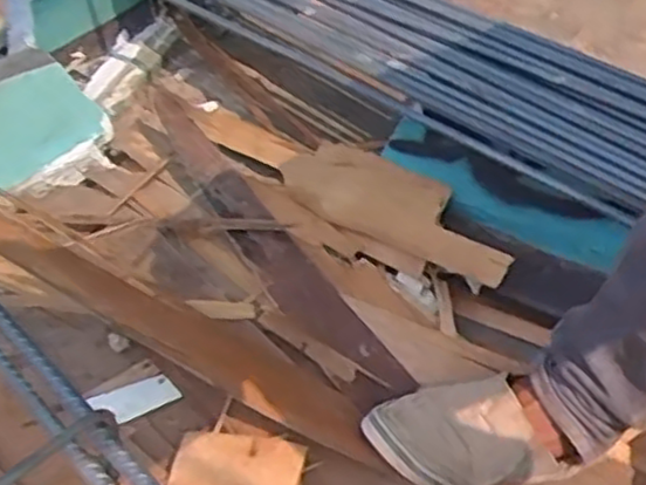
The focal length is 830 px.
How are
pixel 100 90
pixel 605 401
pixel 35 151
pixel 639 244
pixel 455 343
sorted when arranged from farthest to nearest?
pixel 100 90, pixel 35 151, pixel 455 343, pixel 605 401, pixel 639 244

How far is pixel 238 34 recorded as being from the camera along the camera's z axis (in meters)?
1.132

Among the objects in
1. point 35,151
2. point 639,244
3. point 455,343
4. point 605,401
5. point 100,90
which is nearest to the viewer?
point 639,244

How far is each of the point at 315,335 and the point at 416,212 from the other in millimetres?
175

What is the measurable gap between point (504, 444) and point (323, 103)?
1.934 ft

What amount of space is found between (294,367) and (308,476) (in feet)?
0.376

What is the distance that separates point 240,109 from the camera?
1090 millimetres

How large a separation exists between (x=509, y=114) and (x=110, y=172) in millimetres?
495

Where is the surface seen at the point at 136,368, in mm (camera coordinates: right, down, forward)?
(-175, 118, 773)

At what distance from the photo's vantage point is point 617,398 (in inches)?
27.07

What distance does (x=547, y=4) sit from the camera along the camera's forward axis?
125.8 cm

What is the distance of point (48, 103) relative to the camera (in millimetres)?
1037

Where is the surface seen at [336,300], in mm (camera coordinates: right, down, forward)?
(14, 60, 859)

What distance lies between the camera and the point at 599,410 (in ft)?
2.298

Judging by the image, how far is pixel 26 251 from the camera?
631 millimetres

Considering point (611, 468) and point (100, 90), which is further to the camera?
point (100, 90)

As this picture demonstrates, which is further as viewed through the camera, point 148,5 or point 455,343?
point 148,5

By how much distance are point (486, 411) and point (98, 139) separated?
574 millimetres

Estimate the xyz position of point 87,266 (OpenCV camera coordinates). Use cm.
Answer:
(-19.0, 1.9, 66.4)

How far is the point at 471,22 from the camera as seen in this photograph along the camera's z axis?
92.5 centimetres

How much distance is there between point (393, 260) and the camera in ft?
2.886

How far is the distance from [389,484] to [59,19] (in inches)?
30.18

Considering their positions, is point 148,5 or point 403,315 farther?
point 148,5
